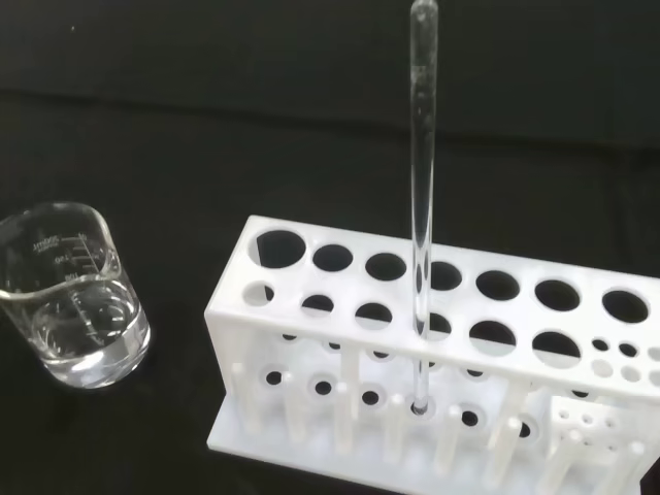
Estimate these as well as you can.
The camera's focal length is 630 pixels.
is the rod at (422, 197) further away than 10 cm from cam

yep

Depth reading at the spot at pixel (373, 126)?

As far as I can tell, the spot at pixel (373, 126) is 54.5 cm from the camera.

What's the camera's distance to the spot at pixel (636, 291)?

The spot at pixel (636, 291) appears at a camera distance of 31.1 cm.

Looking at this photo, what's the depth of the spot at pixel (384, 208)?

In this image, the depth of the spot at pixel (384, 208) is roughly 47.8 cm.

